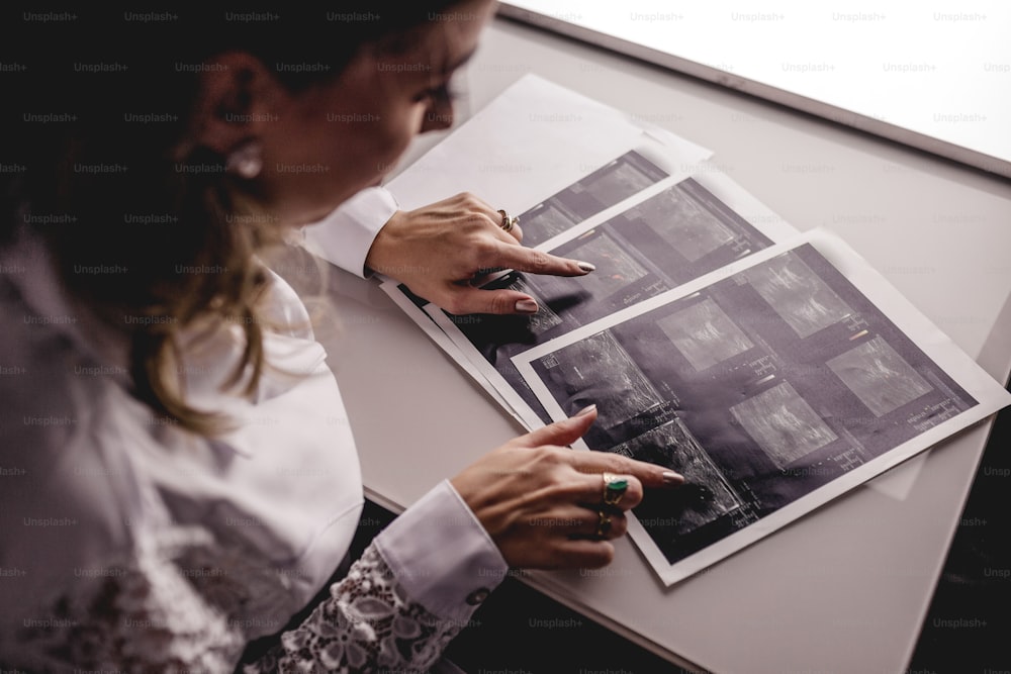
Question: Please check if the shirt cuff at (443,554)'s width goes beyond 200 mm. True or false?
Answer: false

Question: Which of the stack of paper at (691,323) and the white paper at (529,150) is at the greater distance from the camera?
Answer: the white paper

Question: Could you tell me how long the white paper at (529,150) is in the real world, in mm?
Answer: 295 mm

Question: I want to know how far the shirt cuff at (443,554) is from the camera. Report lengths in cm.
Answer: 72.2 cm

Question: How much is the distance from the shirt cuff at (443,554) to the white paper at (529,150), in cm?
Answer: 40.3 cm

